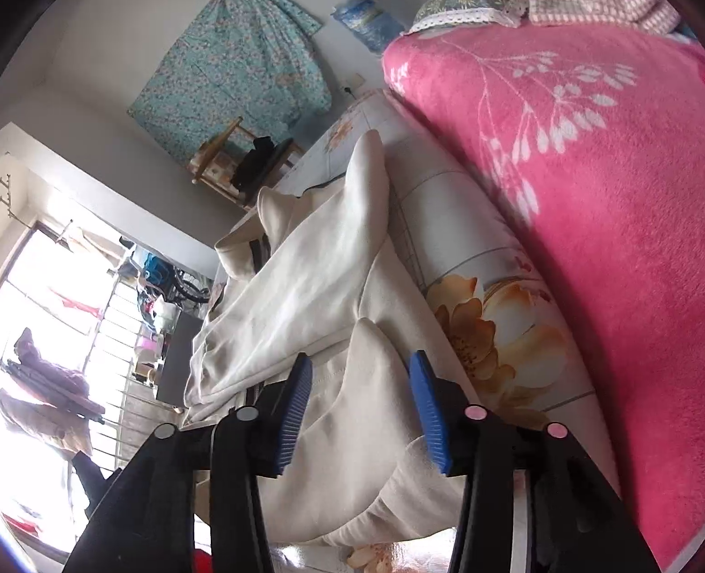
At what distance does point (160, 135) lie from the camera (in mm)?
1452

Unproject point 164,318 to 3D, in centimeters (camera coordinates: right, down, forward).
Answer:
(-107.4, 17.6, 133.8)

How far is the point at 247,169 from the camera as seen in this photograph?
124.9cm

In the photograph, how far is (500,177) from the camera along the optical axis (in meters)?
0.181

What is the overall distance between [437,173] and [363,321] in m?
0.145

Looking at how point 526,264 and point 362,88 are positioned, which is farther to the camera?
point 362,88

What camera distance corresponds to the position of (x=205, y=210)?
167.6cm

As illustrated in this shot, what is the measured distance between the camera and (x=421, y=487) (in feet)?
0.343

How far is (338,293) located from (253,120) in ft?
6.068

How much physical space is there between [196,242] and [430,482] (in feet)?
5.982

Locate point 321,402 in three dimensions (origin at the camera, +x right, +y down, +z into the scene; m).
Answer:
(-0.025, 0.090, 0.207)

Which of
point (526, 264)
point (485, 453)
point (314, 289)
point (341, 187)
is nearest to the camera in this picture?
point (485, 453)

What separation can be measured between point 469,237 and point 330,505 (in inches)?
7.93

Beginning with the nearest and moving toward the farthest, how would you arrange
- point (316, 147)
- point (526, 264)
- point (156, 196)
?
point (526, 264)
point (316, 147)
point (156, 196)

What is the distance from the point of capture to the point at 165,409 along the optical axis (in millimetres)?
1993

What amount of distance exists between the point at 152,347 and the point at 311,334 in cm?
178.4

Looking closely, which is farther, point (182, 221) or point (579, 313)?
point (182, 221)

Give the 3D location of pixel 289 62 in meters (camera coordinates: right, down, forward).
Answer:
(-0.397, -1.357, 1.279)

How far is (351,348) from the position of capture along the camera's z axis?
0.575ft

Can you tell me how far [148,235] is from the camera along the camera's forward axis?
1.460m

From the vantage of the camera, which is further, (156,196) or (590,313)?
(156,196)

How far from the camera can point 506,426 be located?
0.212 ft

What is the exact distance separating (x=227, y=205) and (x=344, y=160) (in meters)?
1.722
